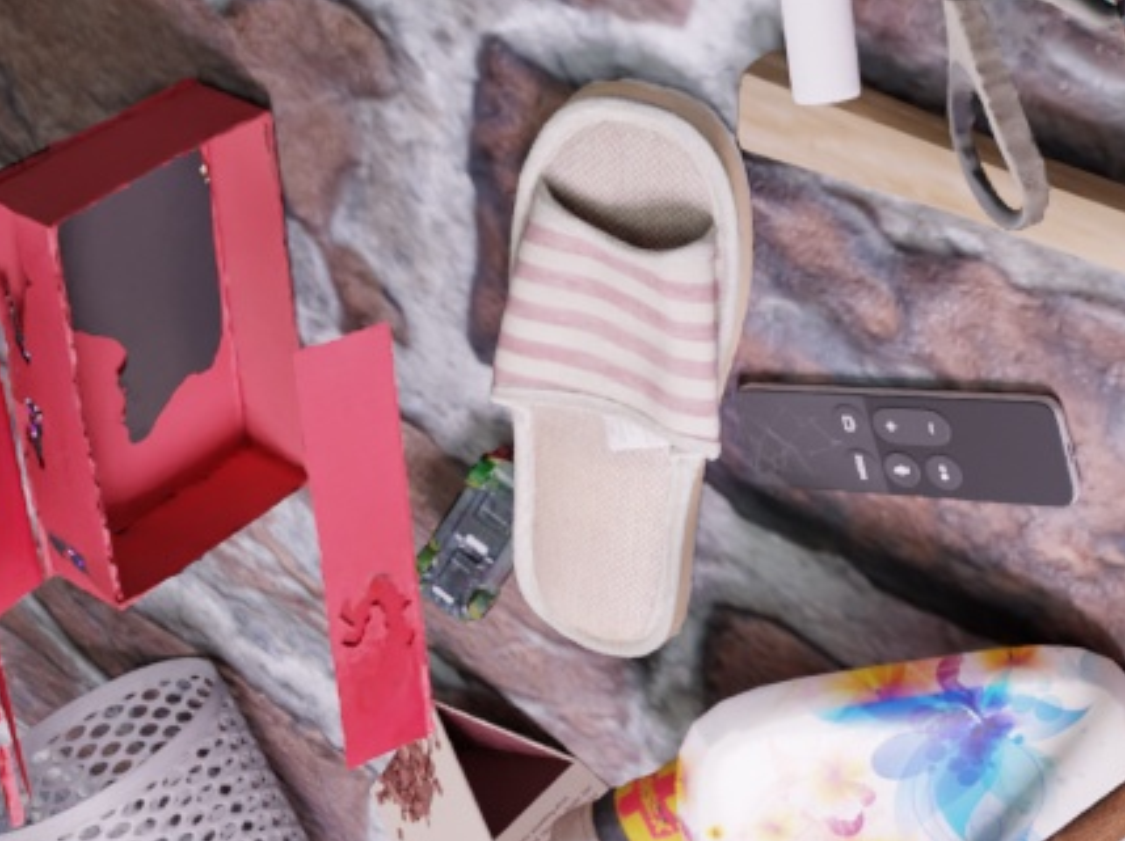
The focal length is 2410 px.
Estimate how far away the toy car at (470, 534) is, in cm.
108.0
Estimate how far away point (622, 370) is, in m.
0.94
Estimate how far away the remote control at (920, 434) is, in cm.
92.8
